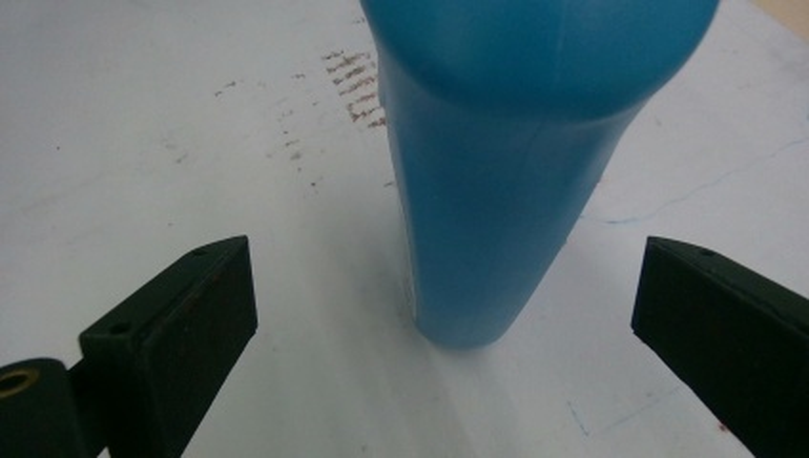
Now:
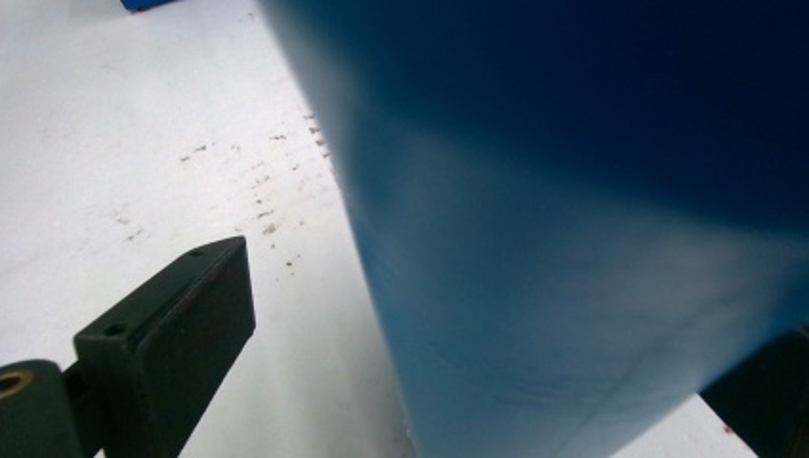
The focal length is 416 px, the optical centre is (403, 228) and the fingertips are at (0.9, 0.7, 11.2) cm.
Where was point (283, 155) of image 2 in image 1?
[304, 92]
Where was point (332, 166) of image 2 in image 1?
[349, 104]
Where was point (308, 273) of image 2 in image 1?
[330, 193]
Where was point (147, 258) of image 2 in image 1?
[195, 178]
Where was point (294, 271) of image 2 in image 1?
[318, 191]
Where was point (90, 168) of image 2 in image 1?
[135, 100]
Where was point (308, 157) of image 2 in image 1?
[326, 94]
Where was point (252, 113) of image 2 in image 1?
[275, 52]
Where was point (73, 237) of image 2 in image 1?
[130, 159]
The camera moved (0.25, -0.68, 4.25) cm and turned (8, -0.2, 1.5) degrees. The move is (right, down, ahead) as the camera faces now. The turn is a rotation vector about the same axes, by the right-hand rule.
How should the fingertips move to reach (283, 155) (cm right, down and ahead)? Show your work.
In image 1: (304, 92)
Lens distortion: small
Without the rotation = (304, 92) rotated by (-8, 0.2, -1.5) degrees = (306, 156)
Shift in x = 306 - 283 = 23 px
Pixels from centre = 306 - 403 = -97 px
Depth = (focal length * move right - pixels from centre * move ahead) / shift = (416 * 0.25 - (-97) * 4.25) / 23 = (104 - (-412.25)) / 23 = 516.25 / 23 = 22.4 cm
Right of the camera = (x - centre x) * depth / focal length = (283 - 403) * 22.4 / 416 = -6.5 cm
Down from the camera = (y - centre y) * depth / focal length = (155 - 228) * 22.4 / 416 = -3.9 cm
Offset = (right, down, depth) - fingertips = (-6.5, -3.9, 22.4) - (0.9, 0.7, 11.2) = (-7.4, -4.6, 11.2) cm
If I closed now, would that point be between the fingertips? no
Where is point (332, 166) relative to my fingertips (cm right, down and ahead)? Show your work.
In image 1: (349, 104)
Lens distortion: small, but the point shifts too little to triangulate reliably
Depth ~ 21.4 cm
Right of the camera = (x - centre x) * depth / focal length = (332 - 403) * 21.4 / 416 = -3.7 cm
Down from the camera = (y - centre y) * depth / focal length = (166 - 228) * 21.4 / 416 = -3.2 cm
Offset = (right, down, depth) - fingertips = (-3.7, -3.2, 21.4) - (0.9, 0.7, 11.2) = (-4.6, -3.9, 10.2) cm
If I closed now, would that point be between the fingertips? no
